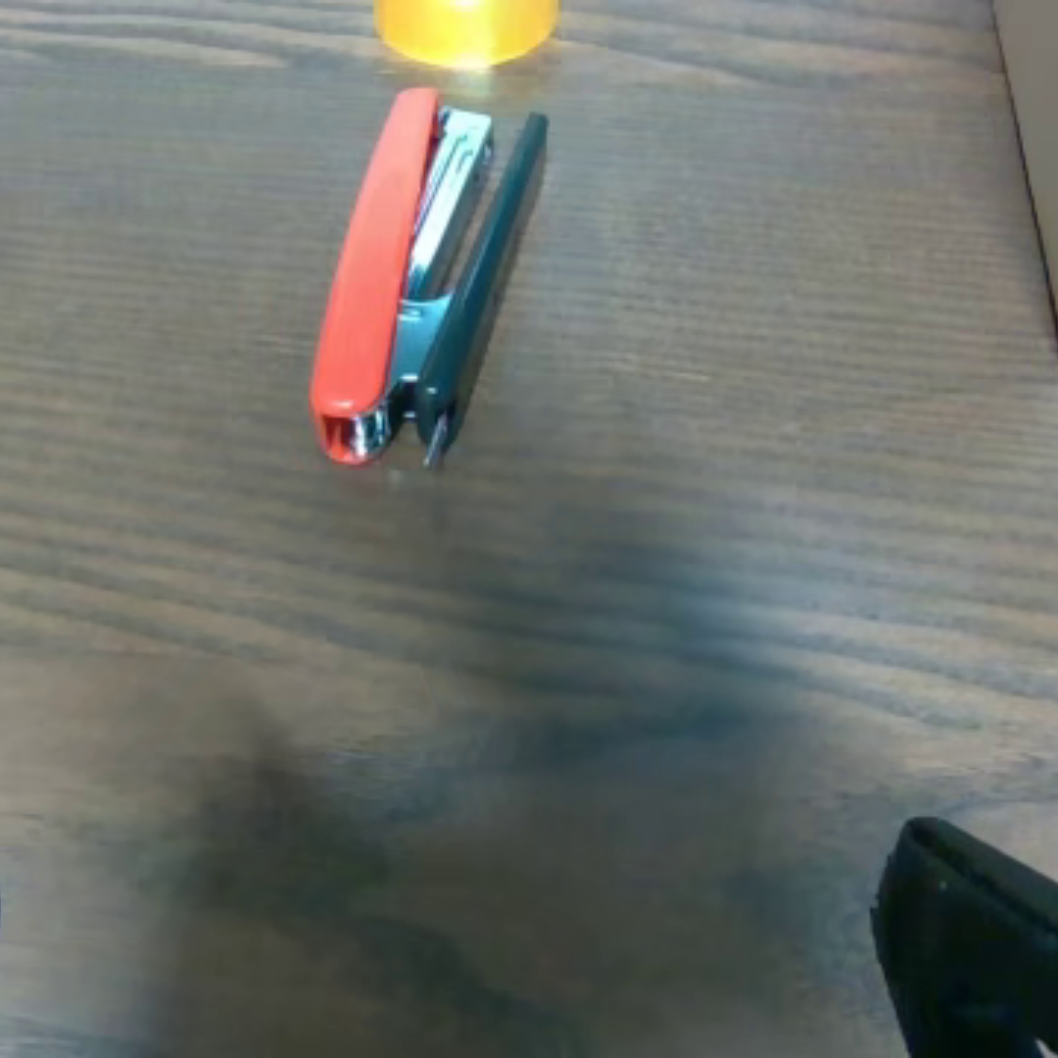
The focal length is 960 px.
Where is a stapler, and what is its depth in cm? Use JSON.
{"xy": [404, 324], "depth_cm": 20.4}
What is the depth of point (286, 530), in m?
0.20
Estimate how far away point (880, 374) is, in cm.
21.4
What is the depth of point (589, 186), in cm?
24.6
